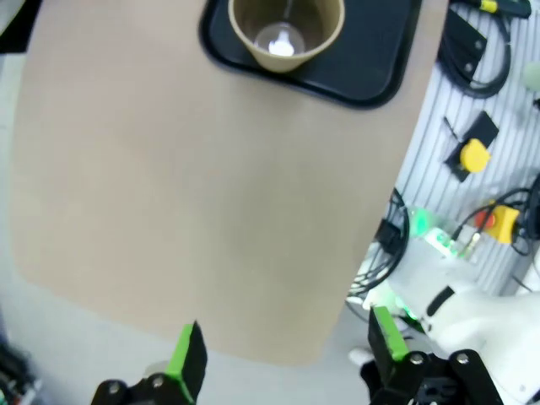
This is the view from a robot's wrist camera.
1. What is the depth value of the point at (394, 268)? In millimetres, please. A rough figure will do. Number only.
545
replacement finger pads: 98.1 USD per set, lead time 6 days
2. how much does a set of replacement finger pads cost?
A set costs 98.1 USD.
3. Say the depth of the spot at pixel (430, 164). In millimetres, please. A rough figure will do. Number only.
534
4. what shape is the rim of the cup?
Round
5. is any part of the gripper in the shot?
Yes, both fingers.
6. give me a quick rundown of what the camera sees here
A tan work surface fills most of the view, with a brown cup and a black tray at the top. To the right there's a ridged light-colored surface with black cables, yellow parts and a white robot arm. Two black gripper fingers with green strips show at the bottom.
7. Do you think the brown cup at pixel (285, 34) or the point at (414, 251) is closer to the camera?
brown cup at pixel (285, 34)
